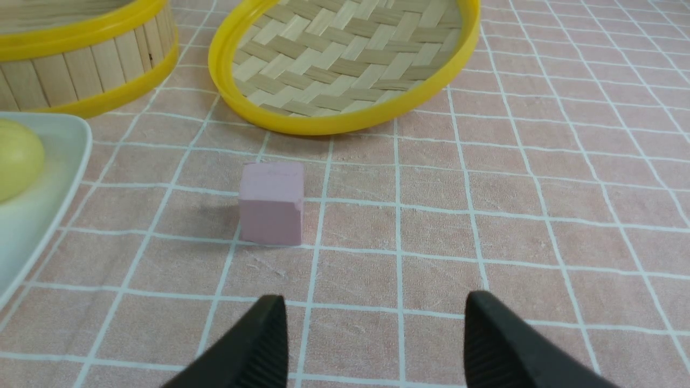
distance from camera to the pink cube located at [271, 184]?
Depth: 27.2 cm.

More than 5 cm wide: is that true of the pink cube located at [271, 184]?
nope

